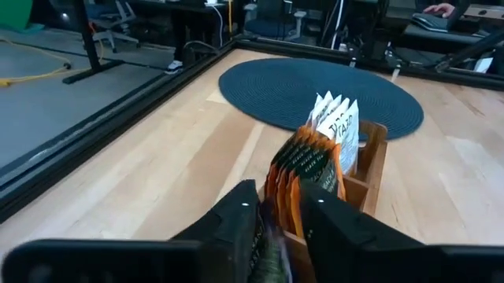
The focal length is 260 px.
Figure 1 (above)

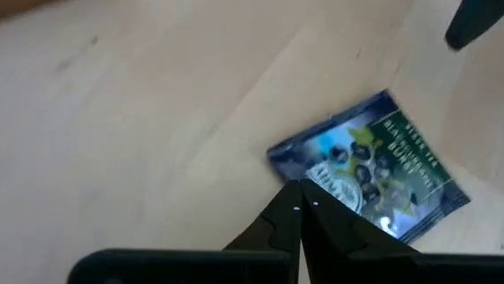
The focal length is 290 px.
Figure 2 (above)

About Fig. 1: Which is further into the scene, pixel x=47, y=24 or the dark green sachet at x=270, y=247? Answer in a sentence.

When pixel x=47, y=24 and the dark green sachet at x=270, y=247 are compared by camera distance, the farther is pixel x=47, y=24.

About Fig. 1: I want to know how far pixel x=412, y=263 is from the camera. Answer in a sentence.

Looking through the camera, pixel x=412, y=263 is about 0.04 m away.

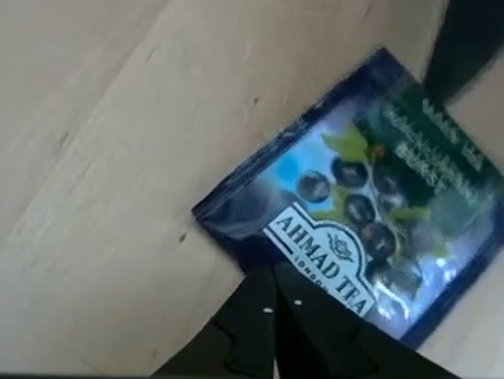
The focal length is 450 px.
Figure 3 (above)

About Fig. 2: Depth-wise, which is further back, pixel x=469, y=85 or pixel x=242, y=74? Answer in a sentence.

In terms of distance to the camera, between pixel x=469, y=85 and pixel x=242, y=74 the larger belongs to pixel x=469, y=85.

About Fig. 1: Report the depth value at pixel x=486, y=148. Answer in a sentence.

The photo places pixel x=486, y=148 at a depth of 0.36 m.

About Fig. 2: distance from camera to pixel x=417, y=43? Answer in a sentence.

Pixel x=417, y=43 has a depth from the camera of 0.17 m.

